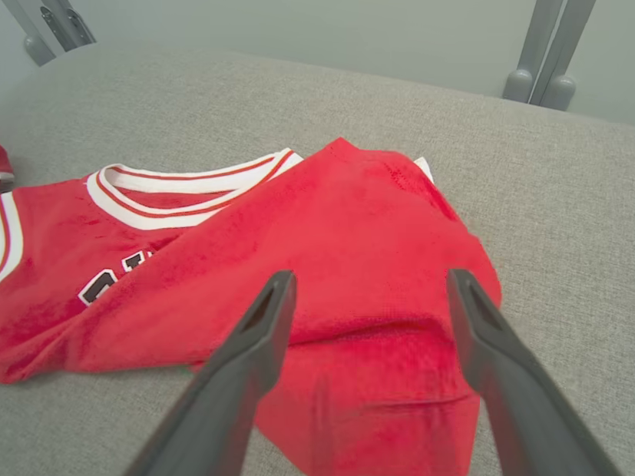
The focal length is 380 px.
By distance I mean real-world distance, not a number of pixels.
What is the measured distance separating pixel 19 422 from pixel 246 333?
25.4 cm

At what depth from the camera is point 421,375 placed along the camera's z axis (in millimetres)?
169

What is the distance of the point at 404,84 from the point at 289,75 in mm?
125

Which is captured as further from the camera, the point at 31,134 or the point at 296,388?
the point at 31,134

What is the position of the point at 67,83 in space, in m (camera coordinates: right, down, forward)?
(-0.291, -0.181, 0.468)

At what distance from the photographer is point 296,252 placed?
22.8 centimetres

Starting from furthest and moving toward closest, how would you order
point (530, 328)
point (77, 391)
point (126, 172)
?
point (126, 172), point (77, 391), point (530, 328)

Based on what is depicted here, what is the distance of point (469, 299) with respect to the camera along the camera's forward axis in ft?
0.29

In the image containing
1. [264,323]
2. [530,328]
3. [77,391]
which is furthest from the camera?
[77,391]

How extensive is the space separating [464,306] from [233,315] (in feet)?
0.50

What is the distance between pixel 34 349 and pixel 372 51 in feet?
2.13

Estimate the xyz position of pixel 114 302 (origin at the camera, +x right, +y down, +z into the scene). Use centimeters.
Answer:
(-12.4, 4.0, 24.2)

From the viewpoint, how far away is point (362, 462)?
0.580ft

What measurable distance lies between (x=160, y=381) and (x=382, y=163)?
198 mm

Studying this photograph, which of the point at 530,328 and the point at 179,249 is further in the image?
the point at 179,249

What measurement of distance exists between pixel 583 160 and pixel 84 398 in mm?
410

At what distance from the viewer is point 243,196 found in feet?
0.87

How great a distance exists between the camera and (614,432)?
18.2 centimetres

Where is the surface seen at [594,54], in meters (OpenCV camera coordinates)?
(0.413, -0.275, 0.521)

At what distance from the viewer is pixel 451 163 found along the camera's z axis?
0.31 meters

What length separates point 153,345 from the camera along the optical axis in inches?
8.90

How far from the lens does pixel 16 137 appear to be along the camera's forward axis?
0.41m
